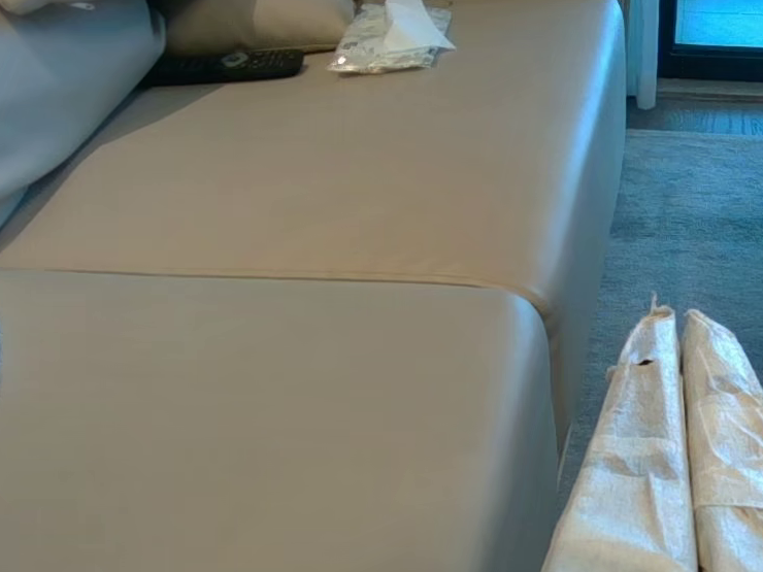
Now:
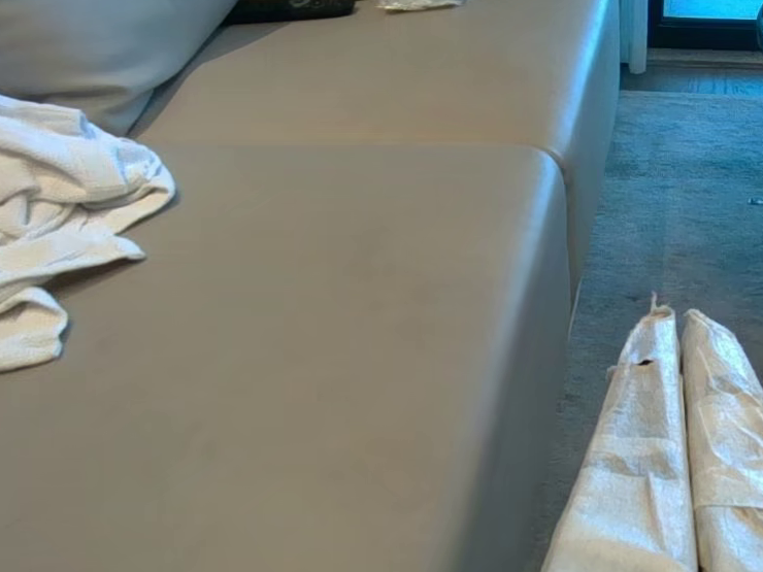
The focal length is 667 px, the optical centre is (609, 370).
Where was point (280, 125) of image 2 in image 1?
[180, 244]
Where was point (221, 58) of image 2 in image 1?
[125, 137]
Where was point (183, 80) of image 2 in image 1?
[71, 170]
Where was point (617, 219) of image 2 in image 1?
[620, 292]
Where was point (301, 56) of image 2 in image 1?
[227, 135]
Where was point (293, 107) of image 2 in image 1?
[201, 216]
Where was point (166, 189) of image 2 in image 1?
out of view
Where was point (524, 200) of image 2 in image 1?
[486, 388]
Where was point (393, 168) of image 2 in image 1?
[311, 329]
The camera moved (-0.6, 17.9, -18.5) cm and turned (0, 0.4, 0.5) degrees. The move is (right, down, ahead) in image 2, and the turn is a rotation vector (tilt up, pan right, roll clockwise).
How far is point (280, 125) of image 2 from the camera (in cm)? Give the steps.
In image 1: (180, 244)
Lens distortion: small
With the camera's turn undone = (180, 244) rotated by (0, -0.4, -0.5) degrees = (172, 247)
Disparity in y = 247 − 125 = 122 px
Pixels from centre = 247 − 370 = -123 px
Depth = (focal length × move down − pixels from centre × move ahead) ÷ disparity = (667 × 17.9 − (-123) × (-18.5)) ÷ 122 = (11939.3 − 2275.5) ÷ 122 = 9663.8 ÷ 122 = 79.2 cm
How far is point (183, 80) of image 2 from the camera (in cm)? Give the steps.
In image 1: (71, 170)
Lens distortion: small
With the camera's turn undone = (71, 170) rotated by (0, -0.4, -0.5) degrees = (62, 174)
Disparity in x = 62 − 183 = -121 px
Pixels from centre = 62 − 609 = -547 px
Depth = (focal length × move right − pixels from centre × move ahead) ÷ disparity = (667 × (-0.6) − (-547) × (-18.5)) ÷ (-121) = (-400.2 − 10119.5) ÷ (-121) = -10519.7 ÷ (-121) = 86.9 cm
